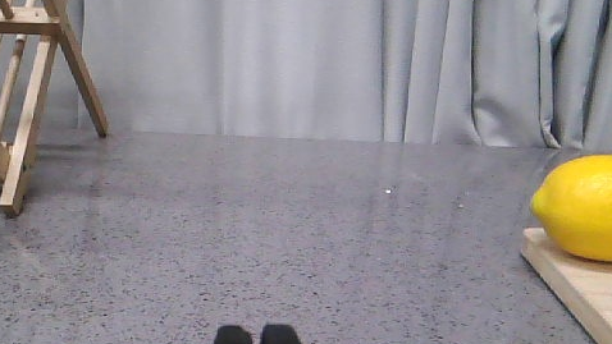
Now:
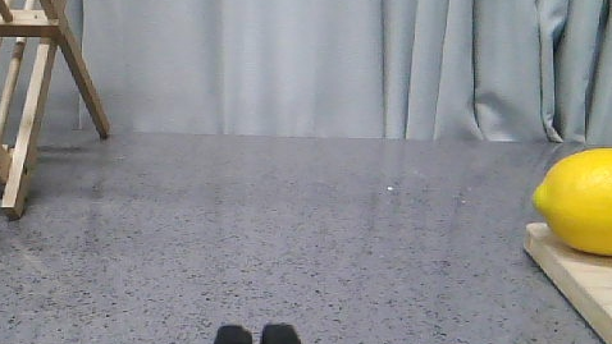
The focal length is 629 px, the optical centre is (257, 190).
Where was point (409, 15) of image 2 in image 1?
[409, 19]
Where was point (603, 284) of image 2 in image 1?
[600, 290]
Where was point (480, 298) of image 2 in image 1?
[477, 302]
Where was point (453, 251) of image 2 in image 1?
[451, 254]
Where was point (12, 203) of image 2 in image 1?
[10, 201]
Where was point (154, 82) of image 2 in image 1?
[153, 81]
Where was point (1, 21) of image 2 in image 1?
[2, 17]
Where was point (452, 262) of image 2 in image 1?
[449, 266]
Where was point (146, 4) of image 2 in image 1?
[147, 3]
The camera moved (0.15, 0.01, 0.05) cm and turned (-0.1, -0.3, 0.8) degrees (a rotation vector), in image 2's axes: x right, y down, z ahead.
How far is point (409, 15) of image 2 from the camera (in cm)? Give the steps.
Same point in image 1: (409, 19)
Lens distortion: small
Without the rotation = (409, 19) rotated by (0.1, 0.3, -0.8) degrees = (410, 15)
Shift in x = 410 - 409 = 1 px, too small to triangulate
Depth ≈ 72.8 cm
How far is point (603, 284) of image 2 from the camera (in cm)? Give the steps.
Same point in image 1: (600, 290)
Lens distortion: small
Without the rotation = (600, 290) rotated by (0.1, 0.3, -0.8) degrees = (606, 284)
Shift in x = 606 - 603 = 3 px, too small to triangulate
Depth ≈ 35.1 cm
